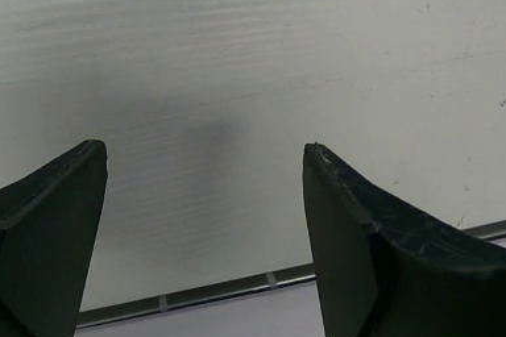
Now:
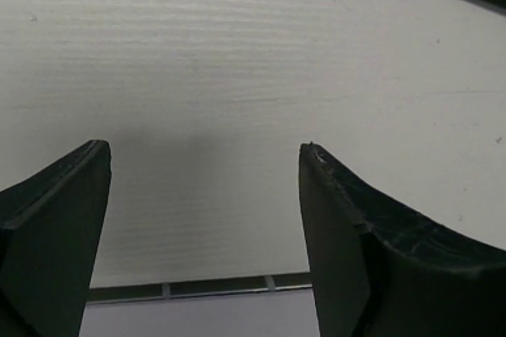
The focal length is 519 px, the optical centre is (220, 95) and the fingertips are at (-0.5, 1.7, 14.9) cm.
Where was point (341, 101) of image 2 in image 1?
[327, 86]
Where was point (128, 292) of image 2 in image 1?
[124, 307]
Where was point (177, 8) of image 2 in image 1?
[126, 10]
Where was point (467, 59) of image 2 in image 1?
[462, 22]
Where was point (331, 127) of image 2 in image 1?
[319, 114]
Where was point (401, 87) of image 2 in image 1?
[391, 62]
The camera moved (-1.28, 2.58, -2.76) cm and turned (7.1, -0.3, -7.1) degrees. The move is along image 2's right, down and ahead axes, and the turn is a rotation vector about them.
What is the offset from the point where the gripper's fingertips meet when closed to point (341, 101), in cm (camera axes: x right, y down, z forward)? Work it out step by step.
Same point in image 1: (327, 86)
Lens distortion: small
With the camera's turn undone = (327, 86) rotated by (-7.1, 0.3, 7.1) degrees = (327, 164)
Shift in y = 164 - 101 = 63 px
Pixels from centre = 164 - 95 = 69 px
Depth = (focal length * move down - pixels from centre * move ahead) / shift = (519 * 2.58 - 69 * (-2.76)) / 63 = (1339.02 - (-190.44)) / 63 = 1529.46 / 63 = 24.3 cm
Right of the camera = (x - centre x) * depth / focal length = (341 - 220) * 24.3 / 519 = 5.7 cm
Down from the camera = (y - centre y) * depth / focal length = (101 - 95) * 24.3 / 519 = 0.3 cm
Offset = (right, down, depth) - fingertips = (5.7, 0.3, 24.3) - (-0.5, 1.7, 14.9) = (6.2, -1.4, 9.4) cm
Between the fingers? no
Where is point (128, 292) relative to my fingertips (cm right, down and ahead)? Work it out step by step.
Same point in image 1: (124, 307)
Lens distortion: small
With the camera's turn undone = (124, 307) rotated by (-7.1, 0.3, 7.1) degrees = (90, 371)
Shift in y = 371 - 292 = 79 px
Pixels from centre = 371 - 95 = 276 px
Depth = (focal length * move down - pixels from centre * move ahead) / shift = (519 * 2.58 - 276 * (-2.76)) / 79 = (1339.02 - (-761.76)) / 79 = 2100.78 / 79 = 26.6 cm
Right of the camera = (x - centre x) * depth / focal length = (128 - 220) * 26.6 / 519 = -4.7 cm
Down from the camera = (y - centre y) * depth / focal length = (292 - 95) * 26.6 / 519 = 10.1 cm
Offset = (right, down, depth) - fingertips = (-4.7, 10.1, 26.6) - (-0.5, 1.7, 14.9) = (-4.2, 8.4, 11.7) cm
Between the fingers? no
